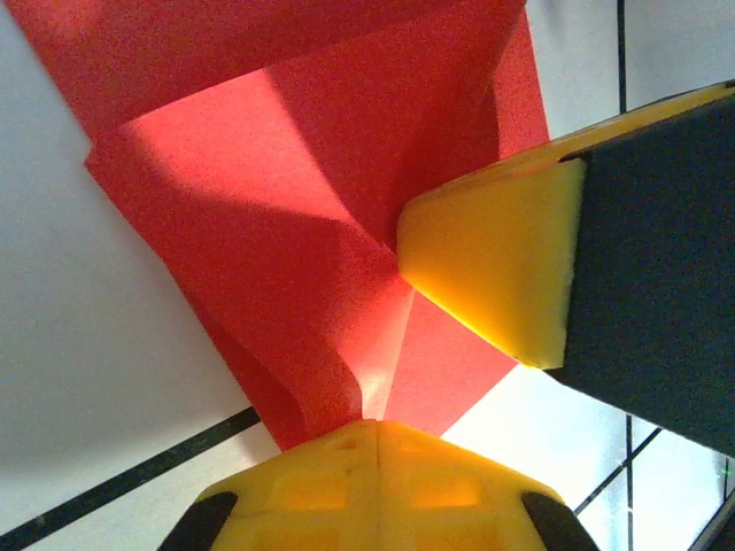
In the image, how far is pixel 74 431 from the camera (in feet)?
0.229

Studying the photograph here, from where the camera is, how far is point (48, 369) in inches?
2.62

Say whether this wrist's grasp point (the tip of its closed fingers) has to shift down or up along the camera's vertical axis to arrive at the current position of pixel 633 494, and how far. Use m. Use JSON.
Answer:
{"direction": "down", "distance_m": 0.056}

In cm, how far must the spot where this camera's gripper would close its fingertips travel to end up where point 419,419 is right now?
2.1

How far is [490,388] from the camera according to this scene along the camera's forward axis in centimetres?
12.4

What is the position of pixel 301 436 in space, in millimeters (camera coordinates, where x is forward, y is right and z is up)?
(91, -13, -32)

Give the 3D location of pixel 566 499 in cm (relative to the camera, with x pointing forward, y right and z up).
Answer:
(15.8, 7.1, -7.8)

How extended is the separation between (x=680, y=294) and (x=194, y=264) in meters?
0.073

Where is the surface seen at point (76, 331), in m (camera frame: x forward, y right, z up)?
(0.068, -0.044, -0.008)

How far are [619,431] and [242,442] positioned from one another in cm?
15.0

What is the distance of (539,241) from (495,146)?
49 millimetres

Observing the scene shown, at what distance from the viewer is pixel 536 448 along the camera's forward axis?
5.60 inches

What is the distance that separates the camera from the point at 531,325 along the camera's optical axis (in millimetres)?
71

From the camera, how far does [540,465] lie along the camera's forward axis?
145 mm

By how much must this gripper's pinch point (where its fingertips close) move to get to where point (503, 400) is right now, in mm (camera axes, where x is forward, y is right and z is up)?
(34, 38, 0)

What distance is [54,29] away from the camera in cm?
6.0

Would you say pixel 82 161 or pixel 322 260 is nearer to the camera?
pixel 82 161

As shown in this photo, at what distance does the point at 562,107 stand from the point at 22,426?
0.134 metres

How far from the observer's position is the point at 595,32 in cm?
12.3

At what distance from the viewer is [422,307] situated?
10.5 centimetres

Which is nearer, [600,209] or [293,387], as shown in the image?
[600,209]

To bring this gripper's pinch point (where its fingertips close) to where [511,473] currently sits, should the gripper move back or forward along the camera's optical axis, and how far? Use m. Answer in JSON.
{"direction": "back", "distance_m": 0.024}

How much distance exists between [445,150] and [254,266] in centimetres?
4.9
